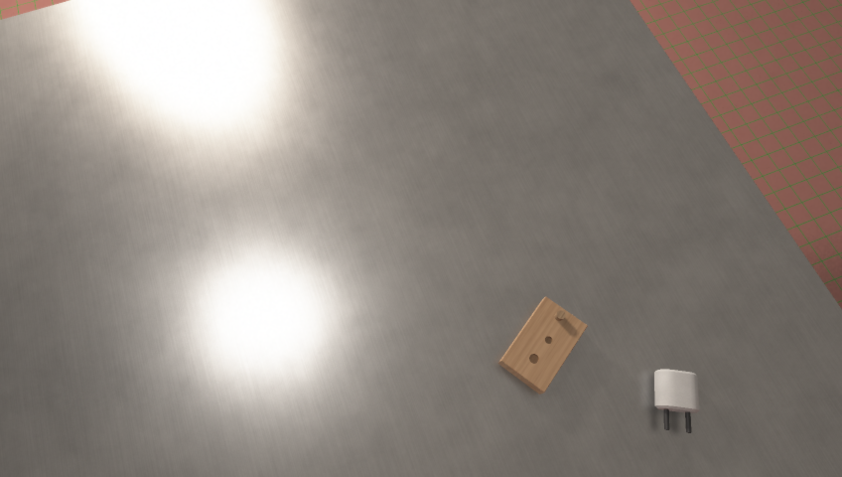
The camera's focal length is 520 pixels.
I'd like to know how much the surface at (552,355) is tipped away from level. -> 0 deg
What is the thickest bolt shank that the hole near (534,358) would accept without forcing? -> 0.9 cm
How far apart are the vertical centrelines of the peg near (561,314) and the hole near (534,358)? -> 4.6 cm
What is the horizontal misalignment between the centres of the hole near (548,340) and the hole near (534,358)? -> 2.2 cm
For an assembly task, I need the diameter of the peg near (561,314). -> 0.8 cm
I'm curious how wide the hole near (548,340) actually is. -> 0.7 cm
